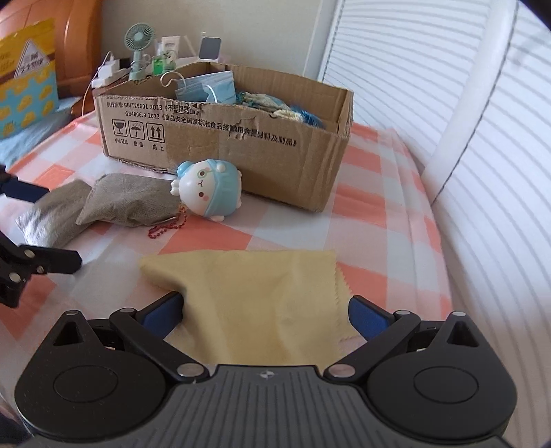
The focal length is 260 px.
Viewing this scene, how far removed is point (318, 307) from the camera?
5.99 inches

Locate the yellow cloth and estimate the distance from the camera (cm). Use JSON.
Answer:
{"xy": [262, 296], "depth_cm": 15.1}

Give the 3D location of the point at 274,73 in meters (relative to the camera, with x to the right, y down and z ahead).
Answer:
(0.007, -0.260, 0.359)

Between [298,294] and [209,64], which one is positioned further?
[209,64]

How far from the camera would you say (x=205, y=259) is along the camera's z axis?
0.158m

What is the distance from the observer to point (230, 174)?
0.183m

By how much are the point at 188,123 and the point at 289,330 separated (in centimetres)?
17.4

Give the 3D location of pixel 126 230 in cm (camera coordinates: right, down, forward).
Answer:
(-11.2, -0.3, 17.9)

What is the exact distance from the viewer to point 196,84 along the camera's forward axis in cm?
31.4

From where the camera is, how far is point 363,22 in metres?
0.538

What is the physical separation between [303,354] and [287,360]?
1.0 centimetres

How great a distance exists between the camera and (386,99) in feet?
1.628

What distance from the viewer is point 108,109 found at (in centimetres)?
19.7

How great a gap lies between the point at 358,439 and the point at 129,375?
0.056 m

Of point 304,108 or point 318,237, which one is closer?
point 318,237

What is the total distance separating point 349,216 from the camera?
0.231 meters

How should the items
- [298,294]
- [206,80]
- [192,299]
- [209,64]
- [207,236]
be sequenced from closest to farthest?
[192,299] → [298,294] → [207,236] → [206,80] → [209,64]

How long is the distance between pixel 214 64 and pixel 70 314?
1.429ft
